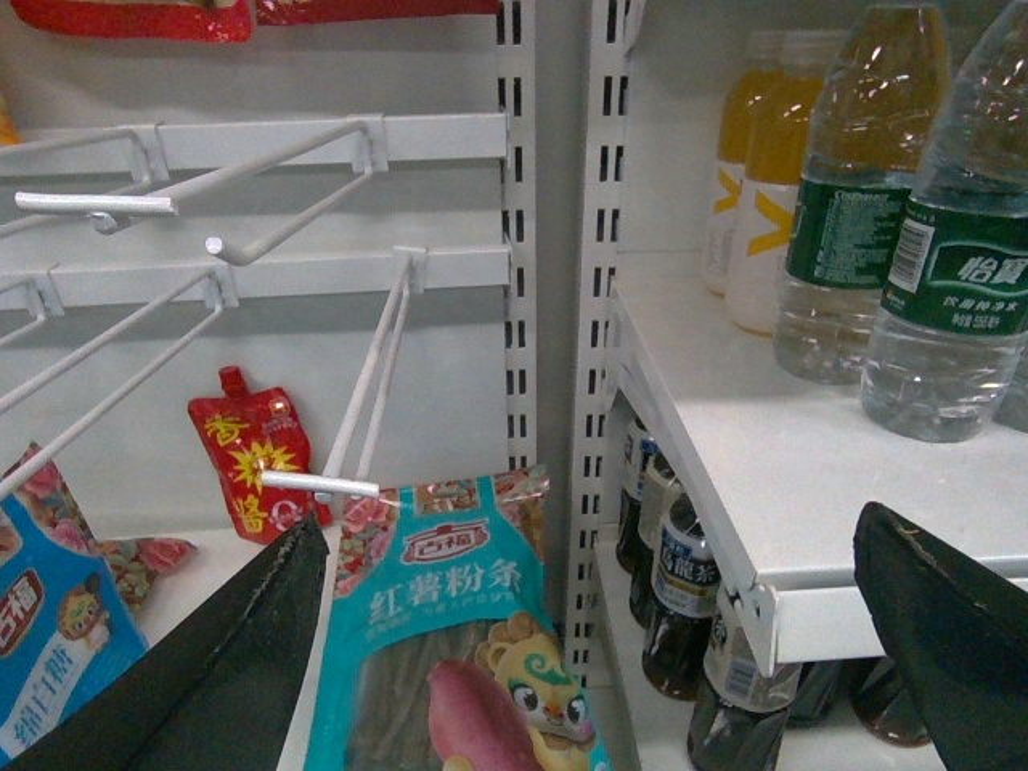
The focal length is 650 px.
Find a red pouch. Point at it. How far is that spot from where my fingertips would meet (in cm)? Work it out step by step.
Where the fingertips would meet: pixel (588, 548), depth ≈ 10.0 cm
Red pouch: pixel (251, 432), depth ≈ 57.3 cm
Ahead = object depth - fingertip depth = 57.3 - 10.0 = 47.3 cm
Right of the fingertips ≈ -25.6 cm
Down from the fingertips ≈ 0.5 cm
Total distance = sqrt(ahead^2 + right^2 + down^2) = sqrt(47.3^2 + (-25.6)^2 + 0.5^2) = 53.8 cm
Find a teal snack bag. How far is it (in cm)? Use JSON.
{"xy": [69, 635], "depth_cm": 37.5}
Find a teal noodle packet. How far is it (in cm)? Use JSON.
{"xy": [444, 675], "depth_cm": 43.4}
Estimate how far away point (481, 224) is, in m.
0.520
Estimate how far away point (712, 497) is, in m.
0.308
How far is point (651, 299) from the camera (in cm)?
50.8
